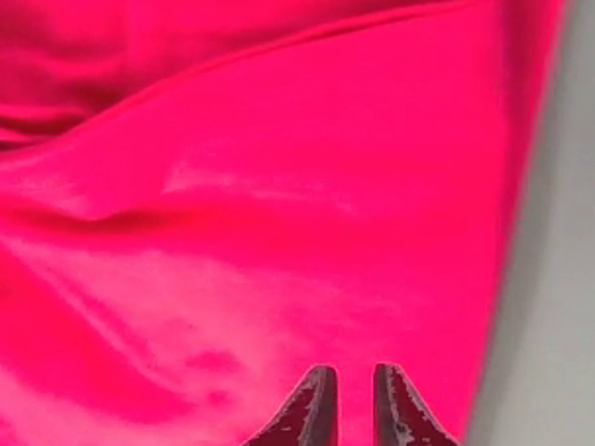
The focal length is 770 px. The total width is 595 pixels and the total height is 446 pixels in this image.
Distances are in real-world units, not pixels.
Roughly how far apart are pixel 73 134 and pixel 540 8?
0.11 metres

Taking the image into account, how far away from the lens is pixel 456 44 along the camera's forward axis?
0.557 ft

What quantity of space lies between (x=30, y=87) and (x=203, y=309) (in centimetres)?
7.4

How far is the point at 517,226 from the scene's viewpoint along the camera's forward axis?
193mm

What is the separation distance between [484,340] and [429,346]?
1.5 cm

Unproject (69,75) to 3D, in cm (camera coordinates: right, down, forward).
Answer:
(-5.7, -3.7, 20.4)

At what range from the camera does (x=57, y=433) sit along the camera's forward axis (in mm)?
258

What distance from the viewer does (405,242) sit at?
0.19 m

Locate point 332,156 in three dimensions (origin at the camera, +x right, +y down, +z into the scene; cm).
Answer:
(0.9, -1.6, 18.4)

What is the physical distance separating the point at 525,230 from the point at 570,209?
0.042ft

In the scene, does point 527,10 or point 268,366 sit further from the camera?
point 268,366

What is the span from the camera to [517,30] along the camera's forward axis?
0.559 feet

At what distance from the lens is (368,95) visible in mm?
177

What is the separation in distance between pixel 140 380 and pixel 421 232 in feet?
0.35

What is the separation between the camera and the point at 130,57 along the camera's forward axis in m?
0.20

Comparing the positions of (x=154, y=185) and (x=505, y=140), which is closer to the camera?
(x=505, y=140)

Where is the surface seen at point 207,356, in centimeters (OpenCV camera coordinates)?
(-2.6, 4.0, 23.0)

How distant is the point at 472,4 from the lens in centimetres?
16.6

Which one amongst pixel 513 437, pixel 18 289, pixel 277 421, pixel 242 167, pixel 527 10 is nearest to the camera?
pixel 277 421

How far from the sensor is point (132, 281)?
0.22m

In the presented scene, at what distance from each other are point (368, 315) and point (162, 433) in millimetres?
86

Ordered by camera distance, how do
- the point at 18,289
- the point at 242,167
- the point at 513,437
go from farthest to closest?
the point at 18,289
the point at 513,437
the point at 242,167

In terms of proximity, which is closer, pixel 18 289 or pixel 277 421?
pixel 277 421
